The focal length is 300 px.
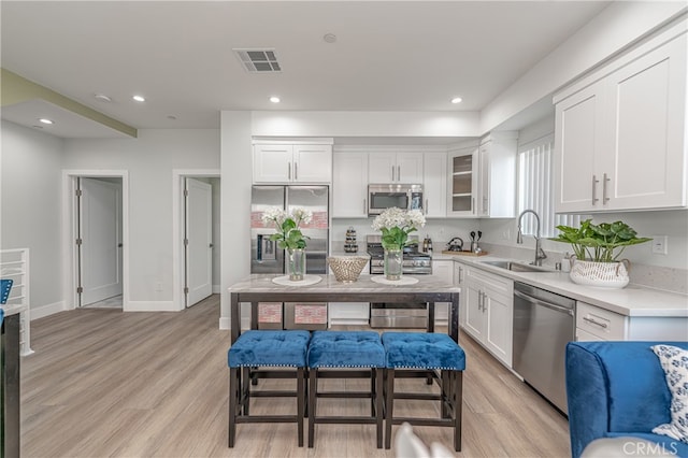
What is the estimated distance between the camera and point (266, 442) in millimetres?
1851

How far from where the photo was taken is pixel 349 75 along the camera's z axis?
9.37 ft

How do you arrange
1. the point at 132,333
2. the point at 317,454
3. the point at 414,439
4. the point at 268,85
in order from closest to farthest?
the point at 414,439, the point at 317,454, the point at 268,85, the point at 132,333

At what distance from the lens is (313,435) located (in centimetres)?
180

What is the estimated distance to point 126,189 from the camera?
4496mm

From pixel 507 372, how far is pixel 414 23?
9.77 ft

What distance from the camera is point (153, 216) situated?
4.53 meters

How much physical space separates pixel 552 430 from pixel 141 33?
398 centimetres

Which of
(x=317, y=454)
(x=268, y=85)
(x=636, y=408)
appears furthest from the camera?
(x=268, y=85)

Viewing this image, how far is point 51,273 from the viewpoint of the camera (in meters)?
4.32

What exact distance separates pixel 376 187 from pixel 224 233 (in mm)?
2089

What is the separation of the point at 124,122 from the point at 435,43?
4192 millimetres

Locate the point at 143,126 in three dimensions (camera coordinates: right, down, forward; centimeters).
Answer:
(-291, -149, 439)

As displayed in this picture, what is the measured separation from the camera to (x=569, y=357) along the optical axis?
135 centimetres

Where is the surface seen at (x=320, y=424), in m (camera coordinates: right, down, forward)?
(-0.15, 1.27, 1.96)

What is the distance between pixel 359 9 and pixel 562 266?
2747 millimetres

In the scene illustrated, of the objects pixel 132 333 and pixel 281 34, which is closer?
pixel 281 34

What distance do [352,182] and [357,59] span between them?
1.86m

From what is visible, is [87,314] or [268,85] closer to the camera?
[268,85]

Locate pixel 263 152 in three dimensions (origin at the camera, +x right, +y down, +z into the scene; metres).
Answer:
(-1.01, -0.97, 3.81)

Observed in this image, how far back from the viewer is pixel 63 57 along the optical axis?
258cm

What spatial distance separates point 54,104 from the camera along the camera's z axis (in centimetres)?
324

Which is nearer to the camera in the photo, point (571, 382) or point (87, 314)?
point (571, 382)
